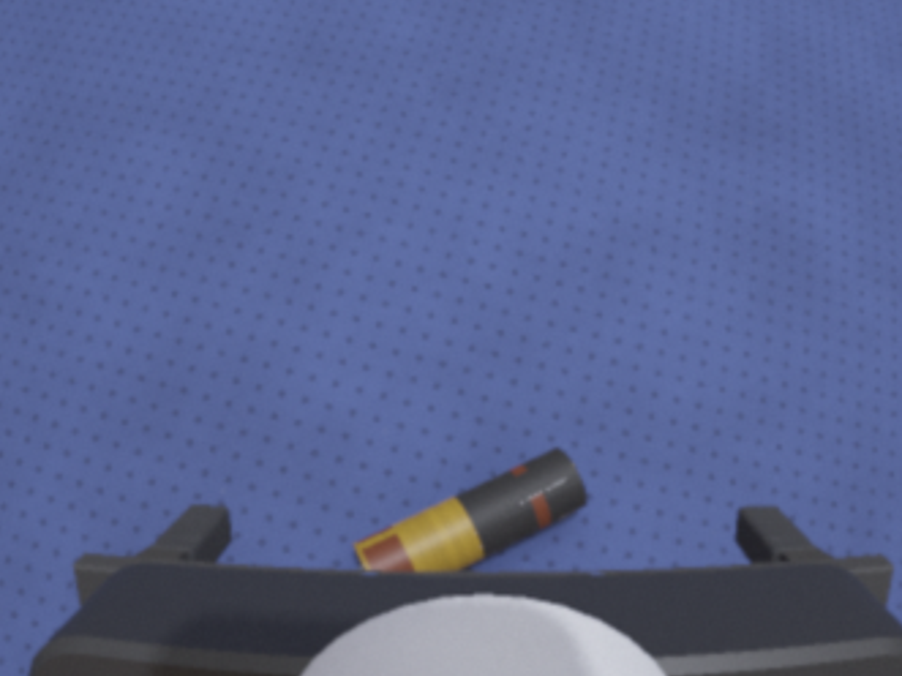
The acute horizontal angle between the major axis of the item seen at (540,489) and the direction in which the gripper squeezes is 27°.
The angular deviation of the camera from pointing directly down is 23°.
